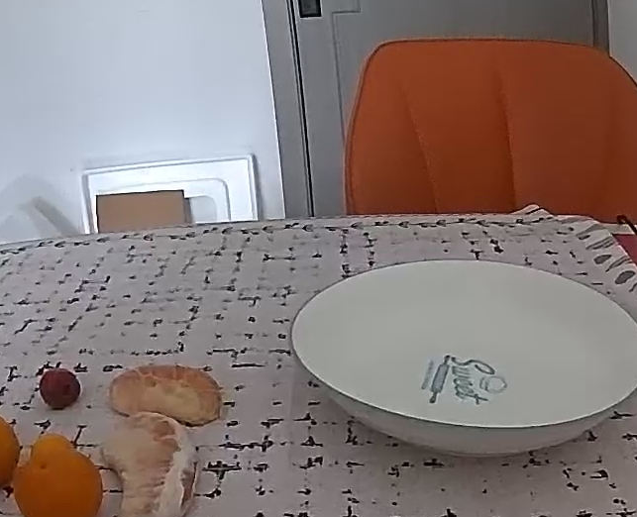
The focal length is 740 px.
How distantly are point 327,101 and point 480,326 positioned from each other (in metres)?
1.504

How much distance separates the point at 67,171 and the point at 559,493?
1879mm

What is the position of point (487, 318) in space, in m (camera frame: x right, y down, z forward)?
(0.112, 0.036, 0.480)

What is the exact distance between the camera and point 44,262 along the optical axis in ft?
2.221

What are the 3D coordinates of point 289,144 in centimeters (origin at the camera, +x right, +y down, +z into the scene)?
(-6.9, -30.3, 194.9)

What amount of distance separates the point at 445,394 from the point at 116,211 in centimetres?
167.8

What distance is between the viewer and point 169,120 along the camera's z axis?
1938mm

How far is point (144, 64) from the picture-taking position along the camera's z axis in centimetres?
188.9

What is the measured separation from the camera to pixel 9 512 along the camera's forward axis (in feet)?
1.079

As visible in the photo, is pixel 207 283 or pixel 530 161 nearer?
pixel 207 283

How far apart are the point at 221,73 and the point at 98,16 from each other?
362 mm

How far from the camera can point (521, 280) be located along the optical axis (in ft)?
1.604

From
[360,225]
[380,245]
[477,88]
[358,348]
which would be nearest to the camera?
[358,348]

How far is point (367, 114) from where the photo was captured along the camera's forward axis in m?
0.919

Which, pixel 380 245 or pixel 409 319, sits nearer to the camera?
pixel 409 319

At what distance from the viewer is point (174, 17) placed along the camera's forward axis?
1.845m

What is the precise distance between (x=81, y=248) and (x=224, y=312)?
9.90 inches

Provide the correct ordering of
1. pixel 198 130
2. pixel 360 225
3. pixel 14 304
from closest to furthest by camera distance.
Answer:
pixel 14 304, pixel 360 225, pixel 198 130

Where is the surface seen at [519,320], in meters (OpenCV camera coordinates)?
(0.132, 0.036, 0.472)

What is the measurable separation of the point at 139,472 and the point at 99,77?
1.743 m

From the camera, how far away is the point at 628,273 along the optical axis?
21.97 inches

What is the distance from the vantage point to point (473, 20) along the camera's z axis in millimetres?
1830

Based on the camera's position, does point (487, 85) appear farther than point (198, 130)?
No
